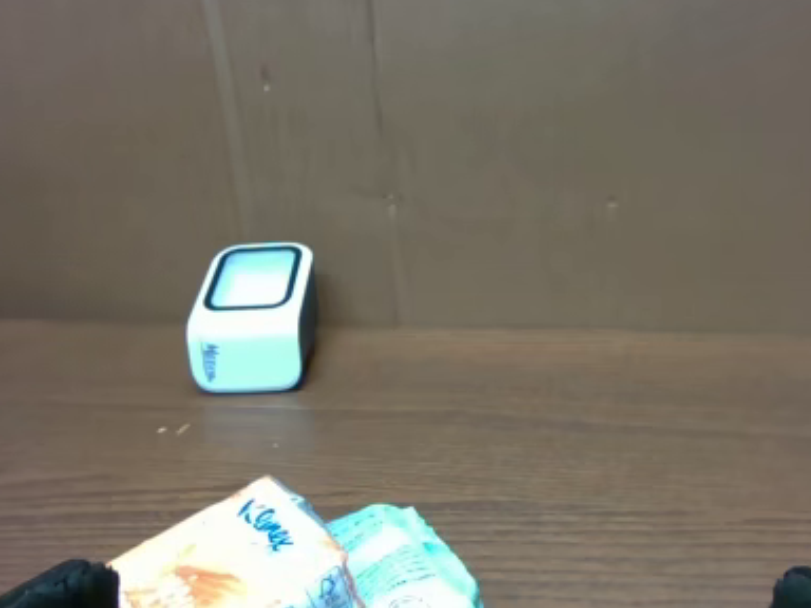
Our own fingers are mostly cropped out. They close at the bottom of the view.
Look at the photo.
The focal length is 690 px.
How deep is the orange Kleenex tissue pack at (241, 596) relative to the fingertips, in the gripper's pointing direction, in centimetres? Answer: Roughly 6.2cm.
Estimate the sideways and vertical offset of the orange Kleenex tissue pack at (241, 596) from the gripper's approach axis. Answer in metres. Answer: 0.053m to the left; 0.061m down.
